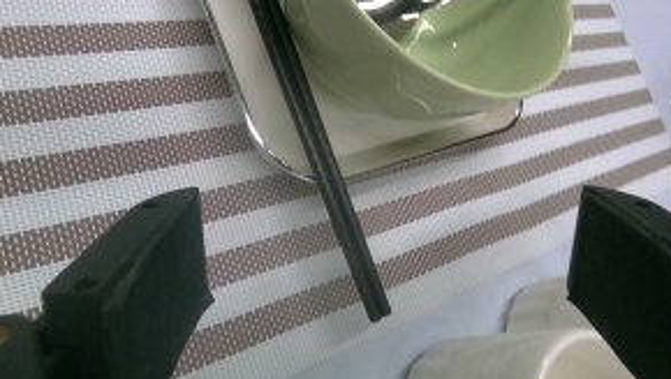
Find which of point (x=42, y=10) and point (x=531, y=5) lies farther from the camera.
point (x=531, y=5)
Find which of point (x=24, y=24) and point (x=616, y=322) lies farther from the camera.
point (x=24, y=24)
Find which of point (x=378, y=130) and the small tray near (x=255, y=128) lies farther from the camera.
point (x=378, y=130)
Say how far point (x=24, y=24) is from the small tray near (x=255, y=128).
roughly 3.3 inches
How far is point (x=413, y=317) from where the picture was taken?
roughly 8.1 inches
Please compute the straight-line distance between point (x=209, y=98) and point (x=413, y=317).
roughly 4.7 inches
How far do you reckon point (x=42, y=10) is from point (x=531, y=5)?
roughly 7.5 inches
